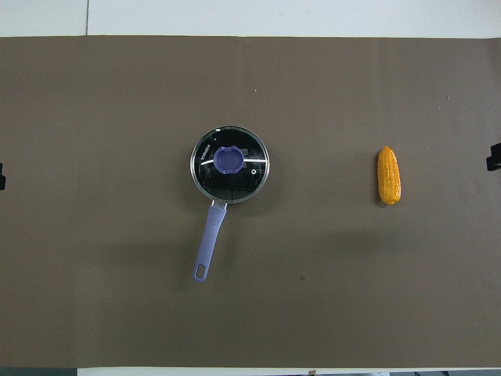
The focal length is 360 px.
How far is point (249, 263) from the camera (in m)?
0.838
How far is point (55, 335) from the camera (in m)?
0.811
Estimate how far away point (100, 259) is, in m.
0.839
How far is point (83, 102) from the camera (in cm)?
87.9
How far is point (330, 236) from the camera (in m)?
0.846
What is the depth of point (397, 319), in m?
0.820
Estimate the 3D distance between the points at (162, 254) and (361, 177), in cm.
50.9
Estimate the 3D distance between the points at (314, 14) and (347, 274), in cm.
65.2
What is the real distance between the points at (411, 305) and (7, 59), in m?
1.142
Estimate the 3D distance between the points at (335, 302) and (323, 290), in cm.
4.0
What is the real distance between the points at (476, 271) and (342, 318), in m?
0.337
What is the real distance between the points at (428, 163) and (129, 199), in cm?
72.2
